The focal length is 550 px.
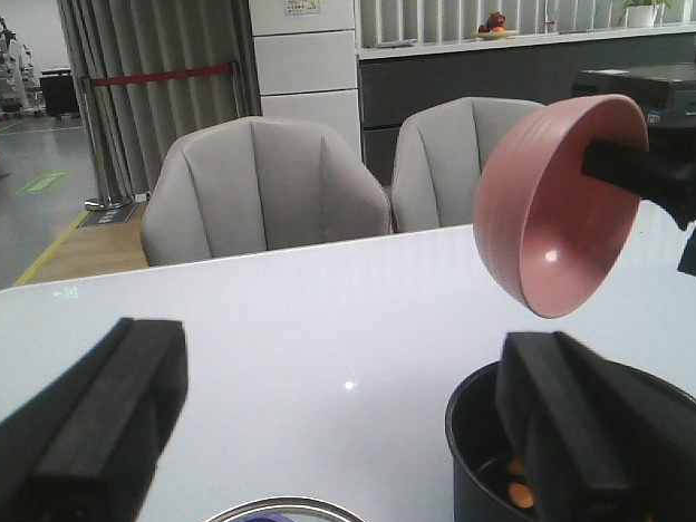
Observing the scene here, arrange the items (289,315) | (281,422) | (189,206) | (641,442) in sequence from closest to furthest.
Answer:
(641,442) → (281,422) → (289,315) → (189,206)

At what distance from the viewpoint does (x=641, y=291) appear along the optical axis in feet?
2.264

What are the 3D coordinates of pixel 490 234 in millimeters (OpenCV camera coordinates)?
(79, -15, 303)

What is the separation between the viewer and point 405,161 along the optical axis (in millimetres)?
1146

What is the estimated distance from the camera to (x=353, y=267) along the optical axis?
32.24 inches

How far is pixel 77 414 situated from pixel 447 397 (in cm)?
47.8

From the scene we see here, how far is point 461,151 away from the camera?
1.212 metres

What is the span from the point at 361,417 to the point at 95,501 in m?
0.454

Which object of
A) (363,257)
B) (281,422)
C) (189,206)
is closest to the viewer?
(281,422)

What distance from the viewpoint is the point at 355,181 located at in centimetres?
110.5

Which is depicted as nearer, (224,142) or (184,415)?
(184,415)

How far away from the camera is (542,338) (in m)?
0.110

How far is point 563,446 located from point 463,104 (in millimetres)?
1238

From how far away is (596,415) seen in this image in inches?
3.58

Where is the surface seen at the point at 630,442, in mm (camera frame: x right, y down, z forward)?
(42, 27, 83)

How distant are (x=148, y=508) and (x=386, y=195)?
0.780 m

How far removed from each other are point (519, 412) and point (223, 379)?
51.3 centimetres

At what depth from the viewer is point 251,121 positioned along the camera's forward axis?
116.5 cm

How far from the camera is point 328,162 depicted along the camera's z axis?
3.701 ft

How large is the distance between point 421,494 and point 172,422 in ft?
1.183

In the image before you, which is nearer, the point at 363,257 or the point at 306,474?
the point at 306,474

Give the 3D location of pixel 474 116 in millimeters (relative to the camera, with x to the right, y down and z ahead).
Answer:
(287, -328, 1231)

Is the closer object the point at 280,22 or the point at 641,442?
the point at 641,442
